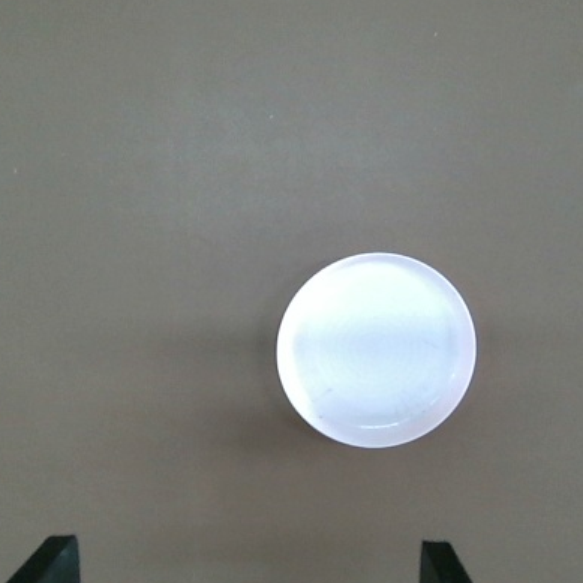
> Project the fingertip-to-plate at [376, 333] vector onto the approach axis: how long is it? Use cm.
roughly 39.6 cm
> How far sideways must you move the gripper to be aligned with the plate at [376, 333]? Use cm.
right by 9.5 cm
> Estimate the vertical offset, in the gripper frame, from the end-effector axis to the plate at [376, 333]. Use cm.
up by 2.3 cm
